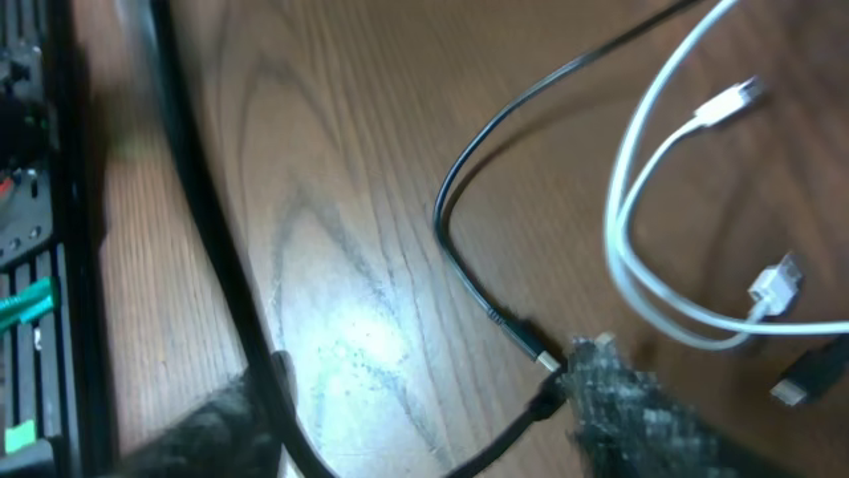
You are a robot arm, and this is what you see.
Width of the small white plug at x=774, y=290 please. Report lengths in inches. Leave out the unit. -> 0.8
